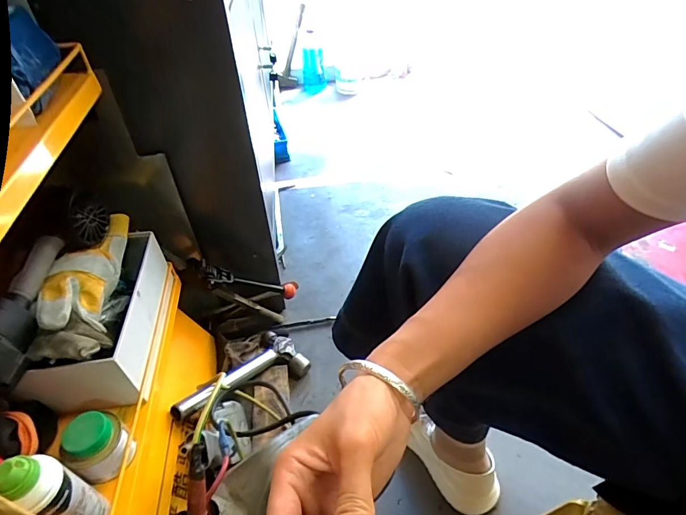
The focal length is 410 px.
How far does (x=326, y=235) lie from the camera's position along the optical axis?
121.4cm

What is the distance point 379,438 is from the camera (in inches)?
9.20

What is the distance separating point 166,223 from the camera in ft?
2.67

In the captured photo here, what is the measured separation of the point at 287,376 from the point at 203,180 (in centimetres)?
43.6

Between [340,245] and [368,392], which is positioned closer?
[368,392]

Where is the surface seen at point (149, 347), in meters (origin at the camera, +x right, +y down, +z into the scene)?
(-0.278, 0.130, 0.595)

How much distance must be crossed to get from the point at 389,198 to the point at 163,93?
777 mm

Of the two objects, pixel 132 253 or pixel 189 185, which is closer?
pixel 132 253

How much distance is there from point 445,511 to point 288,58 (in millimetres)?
1833

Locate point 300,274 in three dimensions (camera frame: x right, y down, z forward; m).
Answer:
(-0.114, 0.046, 1.101)

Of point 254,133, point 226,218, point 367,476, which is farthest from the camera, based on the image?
point 254,133

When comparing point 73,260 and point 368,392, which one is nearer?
point 368,392

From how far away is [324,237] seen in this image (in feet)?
3.95

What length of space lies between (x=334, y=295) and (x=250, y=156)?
0.42 metres

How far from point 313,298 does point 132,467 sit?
573 mm

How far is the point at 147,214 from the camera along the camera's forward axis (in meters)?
0.80

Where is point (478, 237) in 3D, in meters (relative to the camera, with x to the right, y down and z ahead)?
(0.129, -0.019, 0.394)

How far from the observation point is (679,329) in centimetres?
34.9

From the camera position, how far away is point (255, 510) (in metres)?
0.46

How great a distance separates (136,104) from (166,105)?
48 mm

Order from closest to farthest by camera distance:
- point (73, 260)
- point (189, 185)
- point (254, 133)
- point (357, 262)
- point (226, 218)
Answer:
point (73, 260) < point (189, 185) < point (226, 218) < point (357, 262) < point (254, 133)

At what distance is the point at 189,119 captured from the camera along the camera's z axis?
29.00 inches

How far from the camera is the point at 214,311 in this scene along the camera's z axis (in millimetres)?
912
